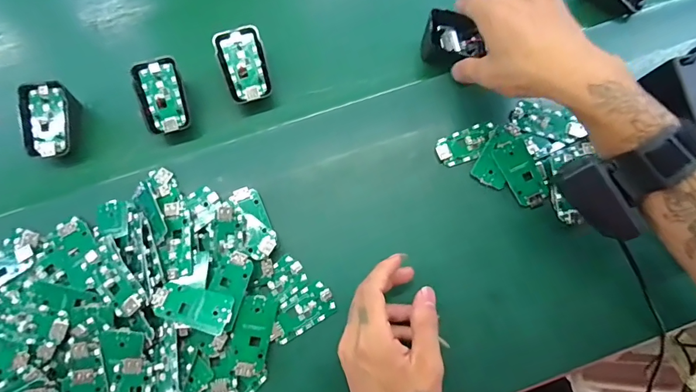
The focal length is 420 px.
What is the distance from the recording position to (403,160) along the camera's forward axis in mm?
402

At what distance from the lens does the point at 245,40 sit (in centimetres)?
40.9

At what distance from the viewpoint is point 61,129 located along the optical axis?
400 millimetres

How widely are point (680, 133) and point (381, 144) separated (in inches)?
9.04

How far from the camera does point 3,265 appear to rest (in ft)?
1.177

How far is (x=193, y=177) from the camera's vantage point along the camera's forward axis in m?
0.394

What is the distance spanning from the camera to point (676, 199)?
0.299 metres

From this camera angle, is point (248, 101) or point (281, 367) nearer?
point (281, 367)

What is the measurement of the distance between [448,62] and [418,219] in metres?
0.165

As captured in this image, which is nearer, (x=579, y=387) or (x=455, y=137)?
(x=455, y=137)

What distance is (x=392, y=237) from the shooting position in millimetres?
387

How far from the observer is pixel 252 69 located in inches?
16.13

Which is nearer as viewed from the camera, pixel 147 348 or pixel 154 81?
pixel 147 348

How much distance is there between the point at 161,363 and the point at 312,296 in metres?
0.133

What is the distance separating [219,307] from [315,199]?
0.413 feet

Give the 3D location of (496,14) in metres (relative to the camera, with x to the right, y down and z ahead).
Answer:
(0.120, -0.146, 0.339)

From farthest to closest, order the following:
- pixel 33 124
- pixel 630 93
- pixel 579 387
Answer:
pixel 579 387 > pixel 33 124 > pixel 630 93

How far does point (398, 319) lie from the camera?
1.142 feet

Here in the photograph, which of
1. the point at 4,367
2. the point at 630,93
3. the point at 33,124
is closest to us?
the point at 630,93

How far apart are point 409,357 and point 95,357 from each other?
0.815 feet

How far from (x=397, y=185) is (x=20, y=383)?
346mm

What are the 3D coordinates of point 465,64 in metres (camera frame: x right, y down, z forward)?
(0.108, -0.121, 0.386)

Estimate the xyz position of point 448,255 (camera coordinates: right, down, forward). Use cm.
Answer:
(9.1, 5.4, 38.2)
